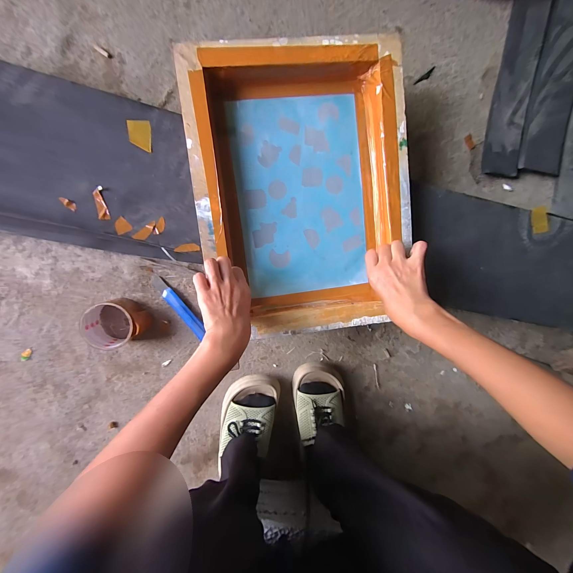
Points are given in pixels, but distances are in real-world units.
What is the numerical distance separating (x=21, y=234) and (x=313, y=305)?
51.3cm

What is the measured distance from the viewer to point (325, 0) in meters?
0.427

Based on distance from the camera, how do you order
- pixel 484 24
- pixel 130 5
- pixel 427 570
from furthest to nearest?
pixel 484 24 > pixel 130 5 > pixel 427 570

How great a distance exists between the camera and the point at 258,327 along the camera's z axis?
0.374m

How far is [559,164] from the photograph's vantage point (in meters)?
0.474

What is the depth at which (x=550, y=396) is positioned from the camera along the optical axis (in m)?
0.230

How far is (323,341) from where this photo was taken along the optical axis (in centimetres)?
50.7

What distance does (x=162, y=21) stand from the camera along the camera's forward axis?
1.340 feet

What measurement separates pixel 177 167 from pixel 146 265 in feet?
0.604

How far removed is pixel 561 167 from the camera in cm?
47.6

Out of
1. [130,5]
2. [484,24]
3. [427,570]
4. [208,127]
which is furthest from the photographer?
[484,24]

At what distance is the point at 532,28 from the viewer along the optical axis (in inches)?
17.50

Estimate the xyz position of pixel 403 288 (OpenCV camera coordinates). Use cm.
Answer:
(15.4, 0.3, 32.4)

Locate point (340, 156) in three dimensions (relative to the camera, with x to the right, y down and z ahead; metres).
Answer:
(0.086, -0.208, 0.395)

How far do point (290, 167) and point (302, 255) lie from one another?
141 millimetres

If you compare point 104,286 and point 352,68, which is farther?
point 104,286

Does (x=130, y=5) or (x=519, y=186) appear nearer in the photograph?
(x=130, y=5)

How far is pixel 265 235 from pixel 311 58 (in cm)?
25.4

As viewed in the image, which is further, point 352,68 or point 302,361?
point 302,361

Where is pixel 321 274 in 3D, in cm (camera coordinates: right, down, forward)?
(5.9, -2.1, 41.1)

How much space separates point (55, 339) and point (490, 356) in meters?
0.673

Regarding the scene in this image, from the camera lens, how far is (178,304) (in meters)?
0.459

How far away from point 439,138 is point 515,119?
0.138 meters
